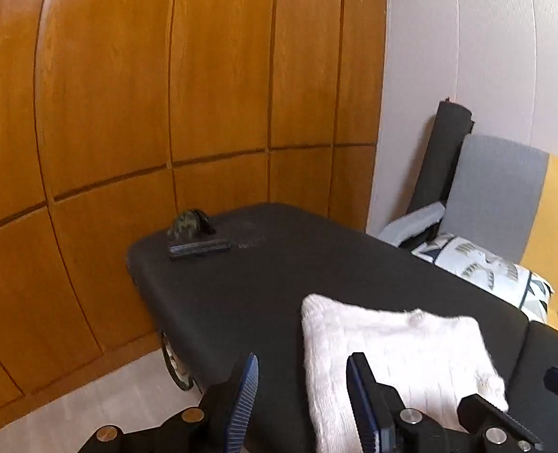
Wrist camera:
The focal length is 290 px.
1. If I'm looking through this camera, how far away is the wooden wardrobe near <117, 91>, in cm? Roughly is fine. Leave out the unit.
65
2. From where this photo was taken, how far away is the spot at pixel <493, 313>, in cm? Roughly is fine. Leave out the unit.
45
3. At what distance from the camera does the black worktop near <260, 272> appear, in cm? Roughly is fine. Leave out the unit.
59
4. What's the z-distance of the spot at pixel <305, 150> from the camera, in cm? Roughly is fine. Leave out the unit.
117
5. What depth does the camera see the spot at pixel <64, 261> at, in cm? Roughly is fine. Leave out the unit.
67
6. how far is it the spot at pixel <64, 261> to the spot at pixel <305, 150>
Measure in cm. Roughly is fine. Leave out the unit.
95
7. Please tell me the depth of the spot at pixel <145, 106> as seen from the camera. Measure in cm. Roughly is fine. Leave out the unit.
72
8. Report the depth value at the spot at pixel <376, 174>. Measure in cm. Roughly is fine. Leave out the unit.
154
